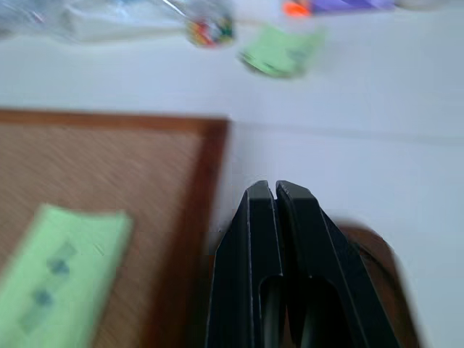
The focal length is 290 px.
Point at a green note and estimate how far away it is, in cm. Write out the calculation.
Pixel: (279, 54)
Endpoints: (244, 49), (314, 53)
Size in the image = sqrt((314 - 244)^2 + (53 - 49)^2) = 70 px
True size: about 8.3 cm
Distance = focal length * true size / size in the image = 290 * 8.3 / 70 = 34.4 cm
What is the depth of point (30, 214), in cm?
18.0
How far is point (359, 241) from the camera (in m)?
0.156
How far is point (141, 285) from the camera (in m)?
0.145
